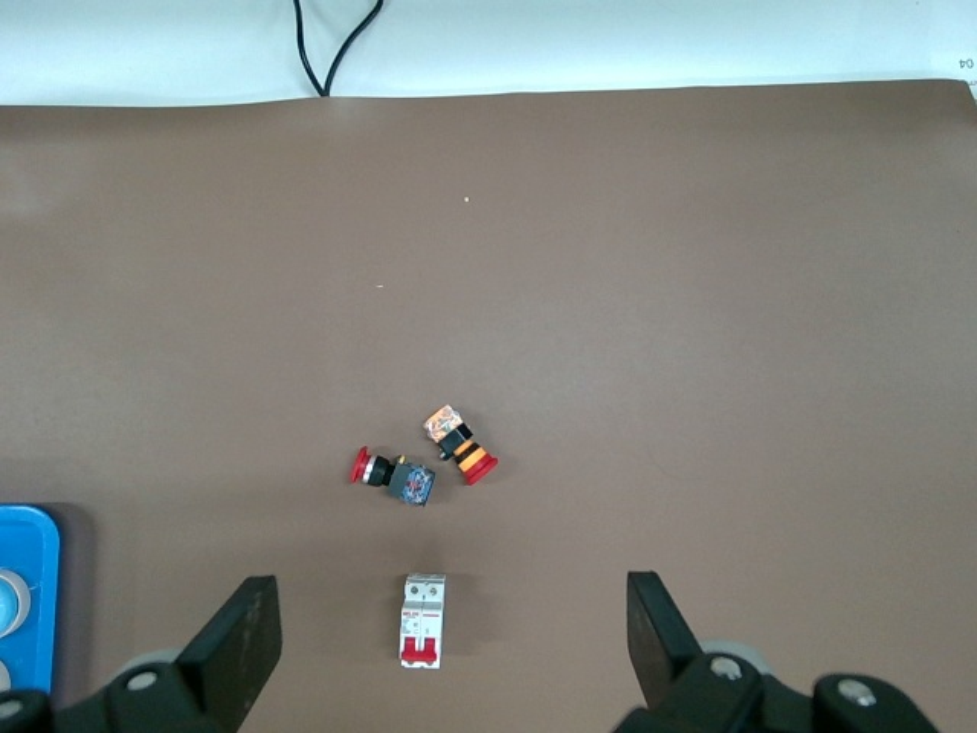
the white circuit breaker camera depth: 52.3 cm.
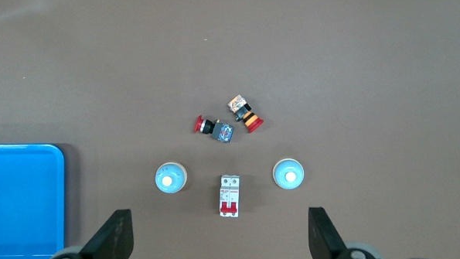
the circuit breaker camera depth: 59.0 cm.
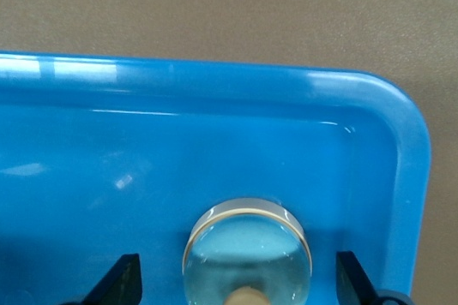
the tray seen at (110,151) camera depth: 16.2 cm.
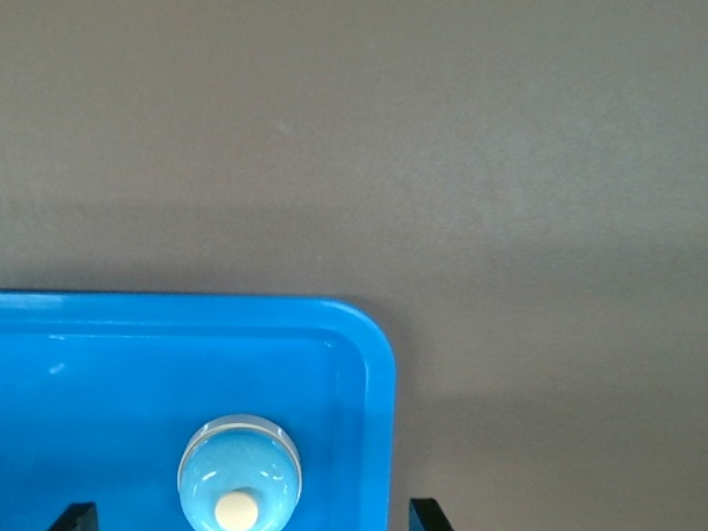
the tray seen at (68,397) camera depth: 27.2 cm.
